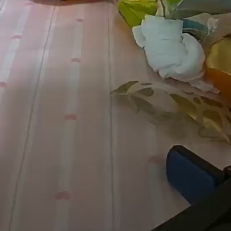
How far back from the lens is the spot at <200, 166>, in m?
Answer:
I'd estimate 0.122 meters.
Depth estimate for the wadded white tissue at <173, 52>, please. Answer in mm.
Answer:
That's 194 millimeters.
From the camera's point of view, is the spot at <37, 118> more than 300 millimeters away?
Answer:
No
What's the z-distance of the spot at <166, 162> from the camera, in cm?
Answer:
The spot at <166, 162> sits about 15.3 centimeters away.
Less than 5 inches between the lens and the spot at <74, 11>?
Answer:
No
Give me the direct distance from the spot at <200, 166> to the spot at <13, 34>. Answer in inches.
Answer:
Estimated: 6.3 inches.
